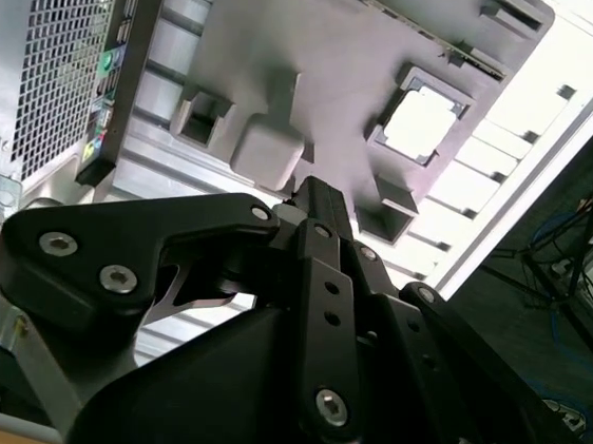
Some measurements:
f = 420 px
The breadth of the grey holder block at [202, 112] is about 3 centimetres.
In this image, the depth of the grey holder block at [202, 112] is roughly 32 centimetres.
